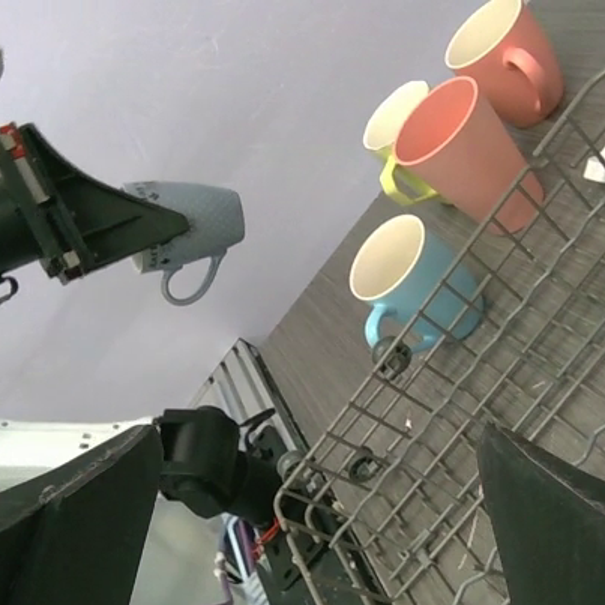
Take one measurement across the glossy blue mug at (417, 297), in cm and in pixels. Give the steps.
Physical size ≈ 11.6 cm
Opposite edges: (393, 217), (432, 345)
Size in the image = sqrt((432 - 393)^2 + (345 - 217)^2) = 134 px
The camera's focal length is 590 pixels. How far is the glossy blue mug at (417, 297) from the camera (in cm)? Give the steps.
Depth = focal length * physical size / size in the image = 590 * 11.6 / 134 = 51.1 cm
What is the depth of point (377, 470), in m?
0.50
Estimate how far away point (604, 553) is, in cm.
8.0
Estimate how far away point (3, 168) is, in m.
0.35
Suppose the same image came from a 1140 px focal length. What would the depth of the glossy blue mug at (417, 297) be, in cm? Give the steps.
Depth = focal length * physical size / size in the image = 1140 * 11.6 / 134 = 98.7 cm
